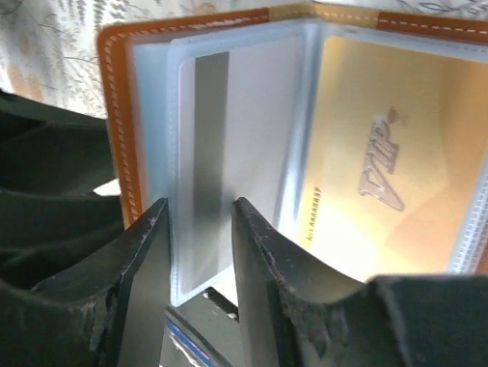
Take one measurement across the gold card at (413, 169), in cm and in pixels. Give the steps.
True span: about 5.6 cm
Edge pixels: (309, 151), (475, 181)
Span in pixels = sqrt((475 - 309)^2 + (181 - 151)^2) = 169 px
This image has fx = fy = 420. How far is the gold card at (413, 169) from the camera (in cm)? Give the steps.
Depth = focal length * true span / span in pixels = 420 * 5.6 / 169 = 13.9 cm
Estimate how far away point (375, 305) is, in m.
0.033
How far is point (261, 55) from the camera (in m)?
0.131
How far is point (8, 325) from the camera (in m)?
0.035
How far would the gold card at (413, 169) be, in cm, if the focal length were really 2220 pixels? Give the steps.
Depth = focal length * true span / span in pixels = 2220 * 5.6 / 169 = 73.6 cm
